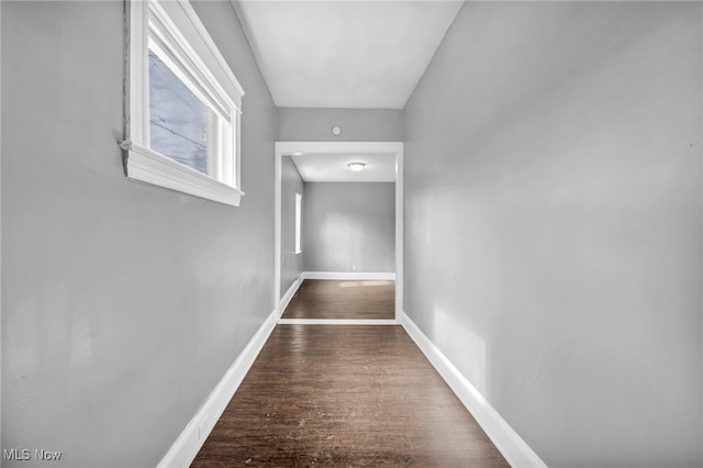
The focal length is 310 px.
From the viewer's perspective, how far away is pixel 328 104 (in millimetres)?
3801

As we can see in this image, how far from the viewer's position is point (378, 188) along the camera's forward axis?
26.8 ft

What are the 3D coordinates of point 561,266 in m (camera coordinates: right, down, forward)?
(0.81, 0.13, 1.21)

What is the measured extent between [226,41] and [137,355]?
1.97m

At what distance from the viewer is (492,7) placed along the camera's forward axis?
1.76 m

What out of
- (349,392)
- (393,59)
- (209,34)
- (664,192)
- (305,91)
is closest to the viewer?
(664,192)

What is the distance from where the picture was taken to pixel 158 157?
1143 millimetres

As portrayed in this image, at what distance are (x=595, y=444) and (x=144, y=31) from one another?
2.13 m

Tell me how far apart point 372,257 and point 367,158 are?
3074mm

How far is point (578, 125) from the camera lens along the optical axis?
1.12m

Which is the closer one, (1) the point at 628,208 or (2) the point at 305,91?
(1) the point at 628,208

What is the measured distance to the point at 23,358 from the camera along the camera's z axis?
691 mm

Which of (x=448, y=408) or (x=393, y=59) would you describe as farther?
(x=393, y=59)

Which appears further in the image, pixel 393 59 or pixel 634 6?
pixel 393 59

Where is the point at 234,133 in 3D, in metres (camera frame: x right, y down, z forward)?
(-0.86, -0.74, 2.29)

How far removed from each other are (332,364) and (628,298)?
214cm

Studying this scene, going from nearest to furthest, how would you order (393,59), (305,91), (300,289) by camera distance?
(393,59)
(305,91)
(300,289)

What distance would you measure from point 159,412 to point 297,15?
2.55 m

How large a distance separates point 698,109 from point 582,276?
0.57 m

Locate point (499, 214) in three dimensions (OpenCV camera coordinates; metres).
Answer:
(0.79, -0.10, 1.66)

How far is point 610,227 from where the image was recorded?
39.3 inches

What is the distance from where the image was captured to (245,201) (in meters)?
2.55

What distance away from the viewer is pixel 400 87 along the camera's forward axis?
3369 millimetres
